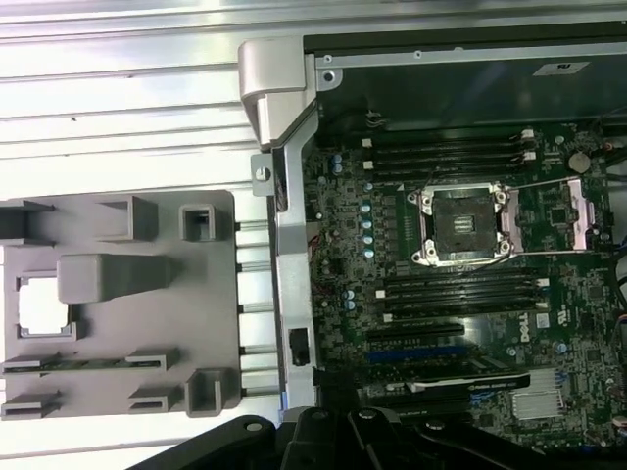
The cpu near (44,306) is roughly 4.3 cm across.
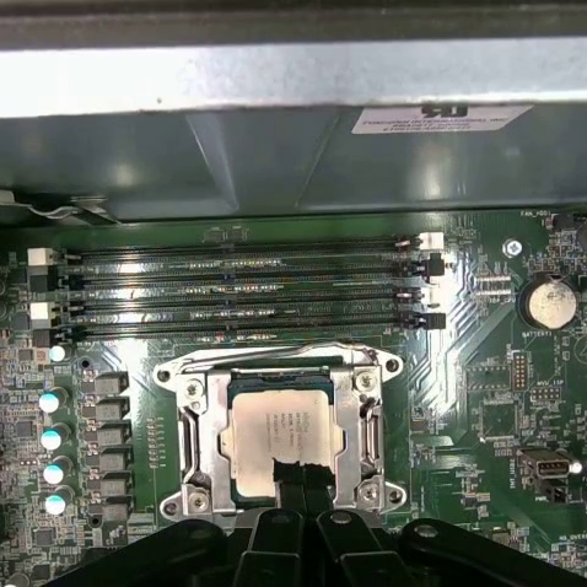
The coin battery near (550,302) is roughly 2.3 cm across.
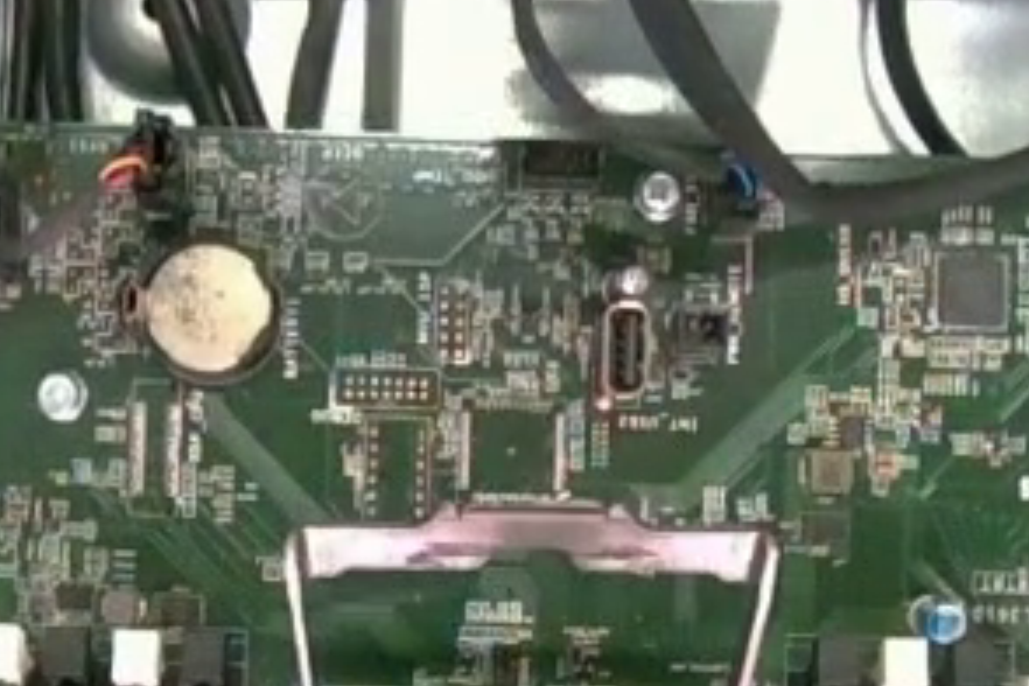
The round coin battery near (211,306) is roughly 2.0 cm across.
